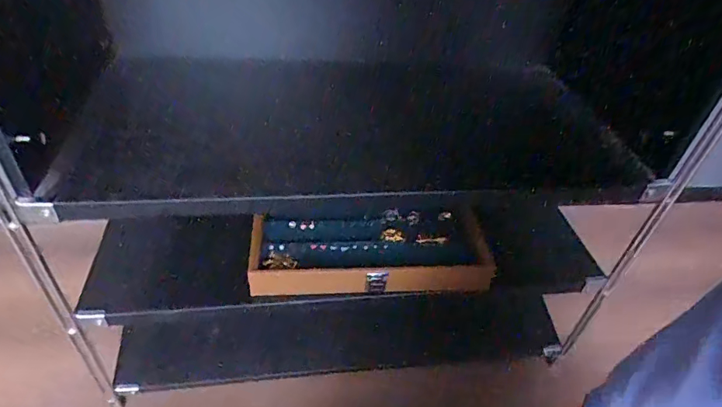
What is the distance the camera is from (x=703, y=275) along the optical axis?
1058 mm

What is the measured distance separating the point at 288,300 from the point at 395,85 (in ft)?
1.32

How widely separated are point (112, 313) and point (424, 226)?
1.507ft

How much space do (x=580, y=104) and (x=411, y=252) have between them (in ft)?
1.12

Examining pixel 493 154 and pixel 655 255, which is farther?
pixel 655 255

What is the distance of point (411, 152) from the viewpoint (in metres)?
0.50

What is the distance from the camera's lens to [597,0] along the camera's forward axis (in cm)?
35.7

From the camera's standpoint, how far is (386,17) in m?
0.27

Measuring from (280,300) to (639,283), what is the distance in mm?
860

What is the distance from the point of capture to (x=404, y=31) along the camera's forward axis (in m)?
0.29

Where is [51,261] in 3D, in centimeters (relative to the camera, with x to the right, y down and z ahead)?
(-62.1, 11.6, 92.9)

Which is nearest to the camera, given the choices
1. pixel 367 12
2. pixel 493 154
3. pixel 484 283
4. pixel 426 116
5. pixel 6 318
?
pixel 367 12

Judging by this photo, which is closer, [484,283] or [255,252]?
[255,252]

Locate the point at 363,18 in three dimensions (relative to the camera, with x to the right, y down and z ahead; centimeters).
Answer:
(0.2, -11.4, 28.5)

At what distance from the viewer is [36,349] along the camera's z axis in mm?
864

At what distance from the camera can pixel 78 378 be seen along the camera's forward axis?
0.82 m

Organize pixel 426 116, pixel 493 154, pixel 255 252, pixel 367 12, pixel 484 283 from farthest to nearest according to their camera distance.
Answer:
pixel 484 283 → pixel 255 252 → pixel 493 154 → pixel 426 116 → pixel 367 12

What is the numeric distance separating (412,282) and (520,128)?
293 millimetres

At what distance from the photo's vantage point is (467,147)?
495 mm

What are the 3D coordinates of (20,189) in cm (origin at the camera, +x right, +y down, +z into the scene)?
(-35.8, -1.5, 48.7)

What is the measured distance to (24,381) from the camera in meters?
0.82

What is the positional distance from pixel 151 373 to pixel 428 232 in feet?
1.63
